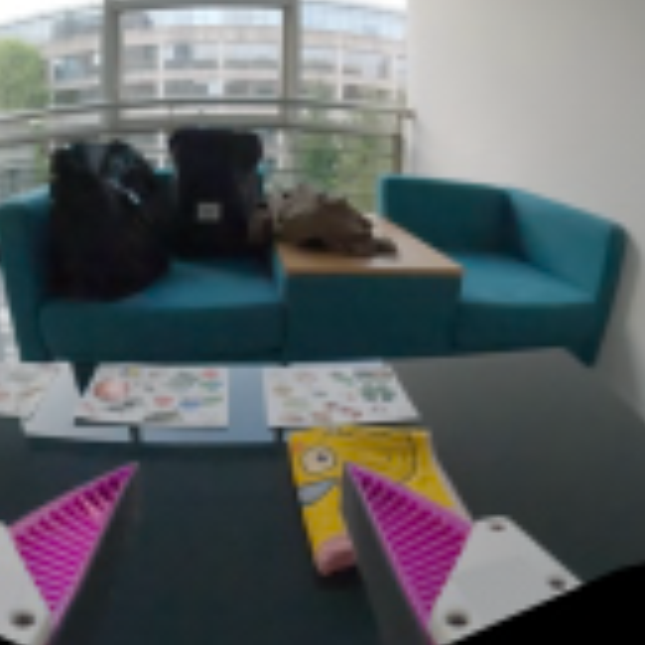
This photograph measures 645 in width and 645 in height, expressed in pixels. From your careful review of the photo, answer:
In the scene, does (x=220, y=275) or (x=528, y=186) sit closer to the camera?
(x=220, y=275)

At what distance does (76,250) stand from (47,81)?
245.9 cm

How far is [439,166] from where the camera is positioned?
2469 mm

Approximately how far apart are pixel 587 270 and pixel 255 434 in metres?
1.268

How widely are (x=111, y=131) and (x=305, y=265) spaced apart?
93.85 inches

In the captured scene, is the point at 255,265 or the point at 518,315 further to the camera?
the point at 255,265

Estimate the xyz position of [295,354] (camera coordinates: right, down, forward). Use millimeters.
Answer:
(-64, 78, 1046)

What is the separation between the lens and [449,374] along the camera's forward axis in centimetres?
70.3

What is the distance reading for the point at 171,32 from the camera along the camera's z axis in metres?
2.377

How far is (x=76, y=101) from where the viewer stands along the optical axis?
239.1 cm

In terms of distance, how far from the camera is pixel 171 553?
1.124 feet

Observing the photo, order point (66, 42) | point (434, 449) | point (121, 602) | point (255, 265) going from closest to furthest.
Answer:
point (121, 602), point (434, 449), point (255, 265), point (66, 42)

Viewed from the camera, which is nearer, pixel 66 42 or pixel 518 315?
pixel 518 315

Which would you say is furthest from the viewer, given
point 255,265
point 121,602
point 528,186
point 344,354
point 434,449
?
point 528,186

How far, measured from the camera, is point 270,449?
50.2 centimetres

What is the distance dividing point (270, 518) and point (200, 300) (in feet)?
2.218

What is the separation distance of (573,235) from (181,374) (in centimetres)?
135.7

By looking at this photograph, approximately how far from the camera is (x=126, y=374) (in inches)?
23.91

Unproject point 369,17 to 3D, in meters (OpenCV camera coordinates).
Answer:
(0.455, -2.141, 2.531)

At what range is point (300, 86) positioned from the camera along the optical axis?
268.0 cm

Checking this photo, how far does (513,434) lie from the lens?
558mm

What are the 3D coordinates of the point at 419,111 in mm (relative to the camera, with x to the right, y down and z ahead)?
(703, -1373, 2611)

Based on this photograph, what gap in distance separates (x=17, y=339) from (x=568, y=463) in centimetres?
117.4
